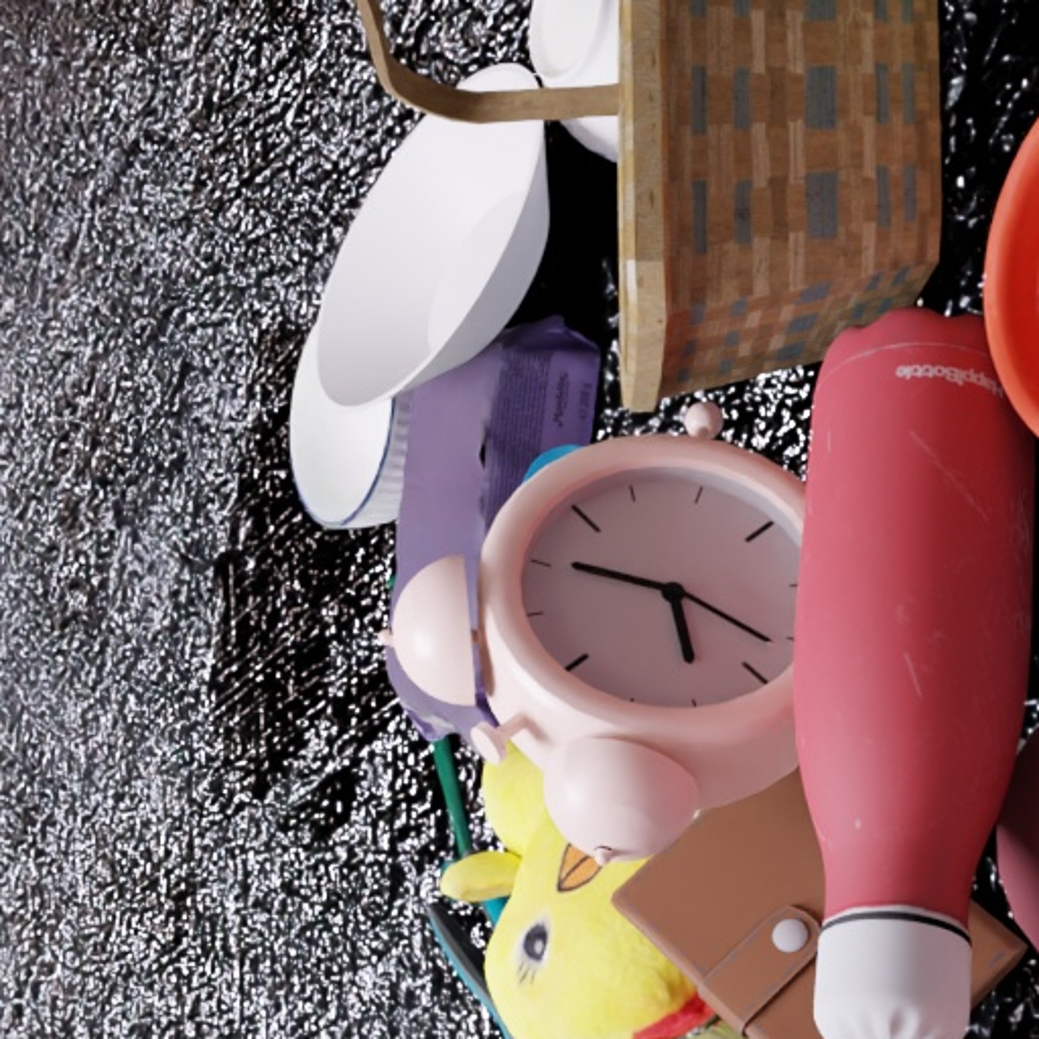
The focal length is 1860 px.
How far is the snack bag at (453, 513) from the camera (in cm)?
87.6
